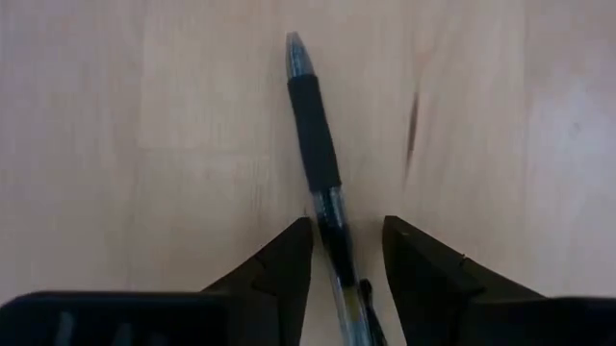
(1) As seen by the hand camera, should the hand move up or down to line up on the rubber grip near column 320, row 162?
Solution: up
(2) What's the camera depth reading for the rubber grip? Give it in meters. No need to be exact. Leave out the unit.
Solution: 0.10
